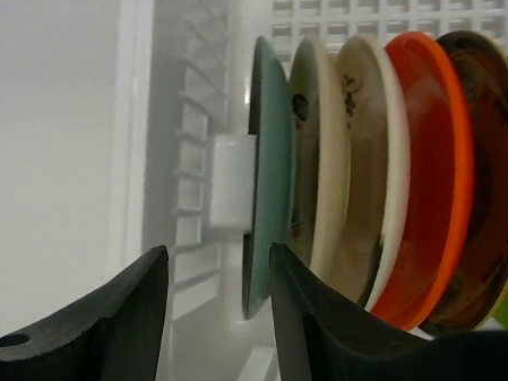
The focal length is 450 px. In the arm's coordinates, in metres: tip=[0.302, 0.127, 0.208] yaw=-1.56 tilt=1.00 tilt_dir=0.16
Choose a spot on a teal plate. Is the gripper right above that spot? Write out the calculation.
Teal plate: at (270, 109)
Where the gripper would land: (281, 250)
Offset right in the image ~ 0.013 m (measured parallel to the ground, though from here the point appears left of the landing spot)
Offset up in the image ~ 0.062 m
Image right, in the arm's axes = (cos(yaw), sin(yaw)) = (cos(-1.56), sin(-1.56)) = (0.011, -1.000)
Image up, in the arm's axes = (-sin(yaw), cos(yaw)) = (1.000, 0.011)
Move = offset right * image right + offset up * image up = 0.013 * (0.011, -1.000) + 0.062 * (1.000, 0.011) = (0.062, -0.012) m
Target = tip + move = (0.302, 0.127) + (0.062, -0.012) = (0.364, 0.115) m
Length of the move = sqrt(0.062**2 + (-0.012)**2) = 0.063 m
Lined up (within 0.02 m)? 0.063 >= 0.02, so no
